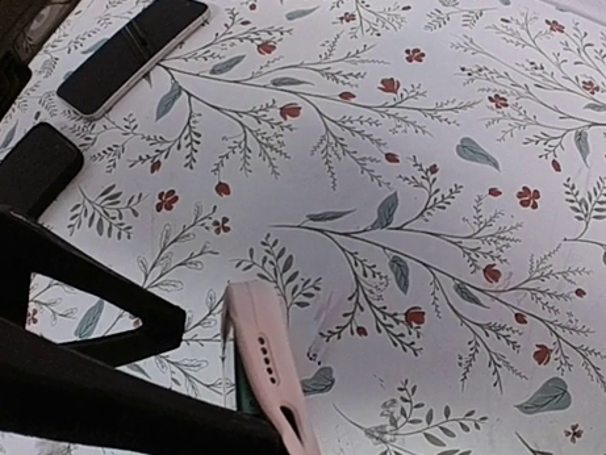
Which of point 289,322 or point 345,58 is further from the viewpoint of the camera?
point 345,58

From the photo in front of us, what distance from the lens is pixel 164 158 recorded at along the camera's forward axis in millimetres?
305

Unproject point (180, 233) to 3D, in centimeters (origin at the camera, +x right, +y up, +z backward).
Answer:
(-7.7, -0.3, -27.7)

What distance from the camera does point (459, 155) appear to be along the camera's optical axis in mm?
279

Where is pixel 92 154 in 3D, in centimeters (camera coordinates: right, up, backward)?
(-16.1, 5.7, -31.7)

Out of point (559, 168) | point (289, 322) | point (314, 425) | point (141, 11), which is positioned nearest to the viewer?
point (314, 425)

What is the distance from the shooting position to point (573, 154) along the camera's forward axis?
271 millimetres

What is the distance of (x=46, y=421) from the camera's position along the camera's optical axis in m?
0.052

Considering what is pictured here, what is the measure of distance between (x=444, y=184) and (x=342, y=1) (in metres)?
0.202

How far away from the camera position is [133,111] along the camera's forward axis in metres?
0.331

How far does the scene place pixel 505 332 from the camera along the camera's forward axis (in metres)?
0.227

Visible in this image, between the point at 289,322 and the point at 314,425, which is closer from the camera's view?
the point at 314,425

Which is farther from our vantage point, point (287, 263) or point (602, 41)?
point (602, 41)

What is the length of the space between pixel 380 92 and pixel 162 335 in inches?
9.12

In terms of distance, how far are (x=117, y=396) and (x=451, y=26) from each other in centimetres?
36.9

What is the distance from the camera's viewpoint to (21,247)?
128mm

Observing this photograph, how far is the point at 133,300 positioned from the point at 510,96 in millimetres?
287

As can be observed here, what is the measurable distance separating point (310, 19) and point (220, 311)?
0.828 ft

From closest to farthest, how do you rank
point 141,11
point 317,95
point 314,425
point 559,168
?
point 314,425 → point 559,168 → point 317,95 → point 141,11

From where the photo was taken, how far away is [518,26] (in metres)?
0.332

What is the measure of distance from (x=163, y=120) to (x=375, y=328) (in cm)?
21.5

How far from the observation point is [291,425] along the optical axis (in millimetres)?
87

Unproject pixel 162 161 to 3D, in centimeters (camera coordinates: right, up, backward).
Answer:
(-9.9, 4.7, -30.4)
